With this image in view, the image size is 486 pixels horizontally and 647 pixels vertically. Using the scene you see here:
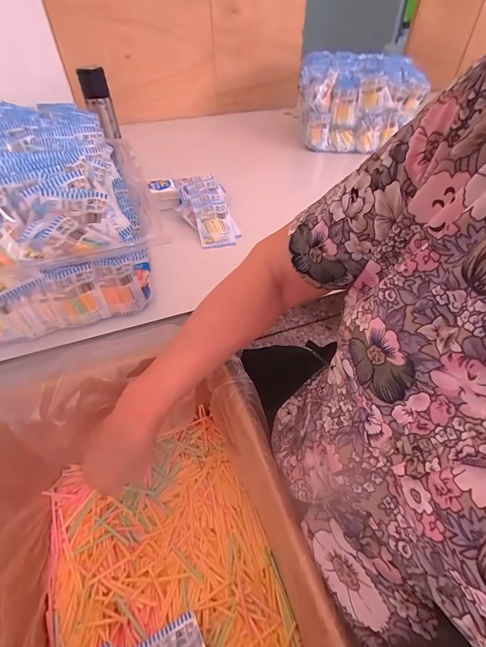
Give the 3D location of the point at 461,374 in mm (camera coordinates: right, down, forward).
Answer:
(122, 29, 178)

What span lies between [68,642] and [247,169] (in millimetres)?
1777

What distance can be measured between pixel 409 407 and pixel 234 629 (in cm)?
33.5

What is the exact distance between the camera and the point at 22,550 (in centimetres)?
33.9

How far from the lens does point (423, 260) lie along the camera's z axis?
0.200 m

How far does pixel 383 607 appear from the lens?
0.220 meters

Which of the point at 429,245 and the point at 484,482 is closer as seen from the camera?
the point at 484,482

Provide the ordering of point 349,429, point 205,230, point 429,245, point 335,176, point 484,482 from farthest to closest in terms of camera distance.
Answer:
point 335,176 → point 205,230 → point 349,429 → point 429,245 → point 484,482

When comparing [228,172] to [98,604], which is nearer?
[98,604]

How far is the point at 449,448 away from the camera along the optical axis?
0.596ft

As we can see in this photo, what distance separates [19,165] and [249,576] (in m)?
0.561

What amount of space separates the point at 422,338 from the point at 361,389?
0.061m

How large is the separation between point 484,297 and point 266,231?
0.853m

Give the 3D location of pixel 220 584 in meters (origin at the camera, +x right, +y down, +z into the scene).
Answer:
(-0.026, 0.305, 0.373)

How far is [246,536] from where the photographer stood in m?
0.401

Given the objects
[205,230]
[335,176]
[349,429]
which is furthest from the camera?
[335,176]

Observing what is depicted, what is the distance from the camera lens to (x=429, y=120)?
8.33 inches

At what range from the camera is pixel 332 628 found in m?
0.230

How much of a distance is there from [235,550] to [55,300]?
1.266 ft

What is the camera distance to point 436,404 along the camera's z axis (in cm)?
19.5

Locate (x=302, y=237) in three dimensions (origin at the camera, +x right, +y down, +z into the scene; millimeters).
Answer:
(55, -79, 293)

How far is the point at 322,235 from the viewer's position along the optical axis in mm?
278

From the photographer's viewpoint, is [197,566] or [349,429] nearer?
[349,429]
